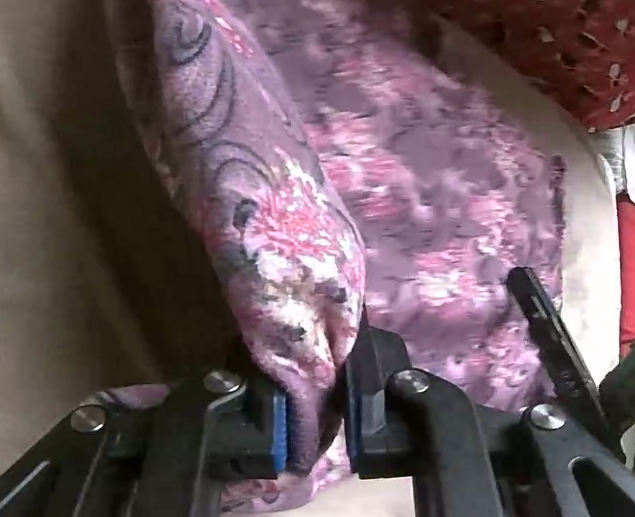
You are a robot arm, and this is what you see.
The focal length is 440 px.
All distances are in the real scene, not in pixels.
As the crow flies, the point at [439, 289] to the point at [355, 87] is 0.14 m.
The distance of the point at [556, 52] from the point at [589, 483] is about 0.54 m.
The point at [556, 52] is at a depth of 0.44 m.
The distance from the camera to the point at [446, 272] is 0.28 m.
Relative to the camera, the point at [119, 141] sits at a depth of 0.18 m.
